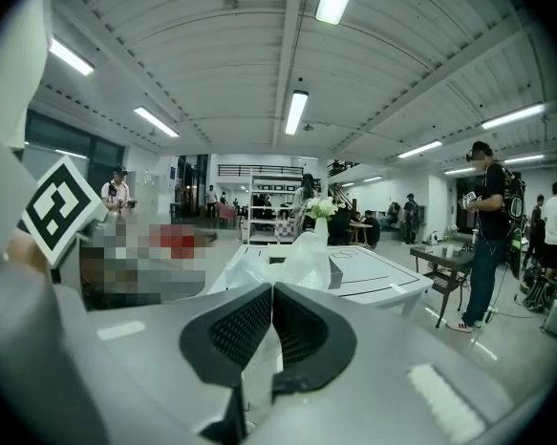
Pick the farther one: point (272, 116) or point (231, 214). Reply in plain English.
Point (231, 214) sits farther back.

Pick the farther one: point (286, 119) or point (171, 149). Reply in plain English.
Point (171, 149) sits farther back.

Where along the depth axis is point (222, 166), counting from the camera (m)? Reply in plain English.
Maybe 4.21 m.

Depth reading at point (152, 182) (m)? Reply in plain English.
Close to 3.25 m.

